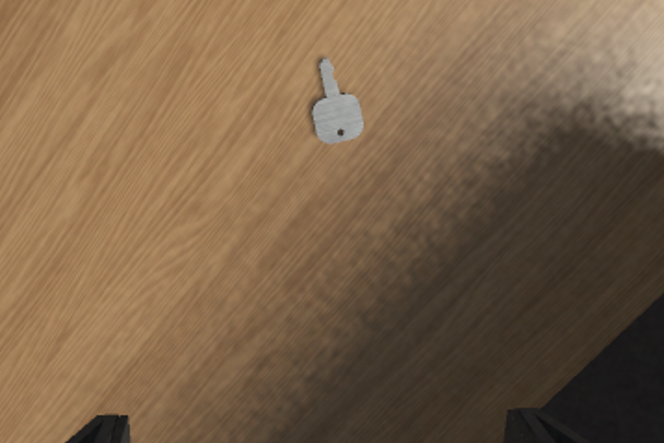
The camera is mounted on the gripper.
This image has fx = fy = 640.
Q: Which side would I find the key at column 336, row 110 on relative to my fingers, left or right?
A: Right.
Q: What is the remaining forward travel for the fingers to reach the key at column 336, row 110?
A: Approximately 24.9 cm.
